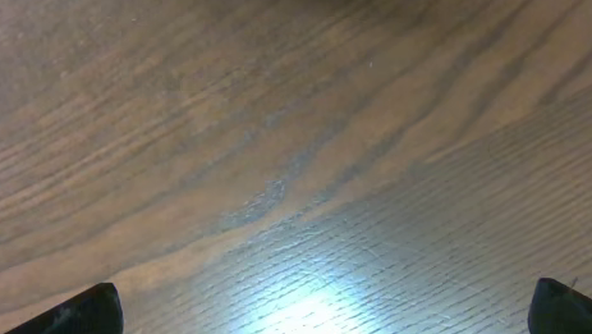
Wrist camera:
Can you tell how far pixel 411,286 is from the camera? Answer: 0.227 meters.
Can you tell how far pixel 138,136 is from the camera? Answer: 0.236 meters.
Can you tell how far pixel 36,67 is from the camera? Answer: 0.238 meters.
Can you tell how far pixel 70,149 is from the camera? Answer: 0.242 meters.
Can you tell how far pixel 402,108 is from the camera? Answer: 0.217 meters.
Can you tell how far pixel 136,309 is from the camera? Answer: 0.249 meters.
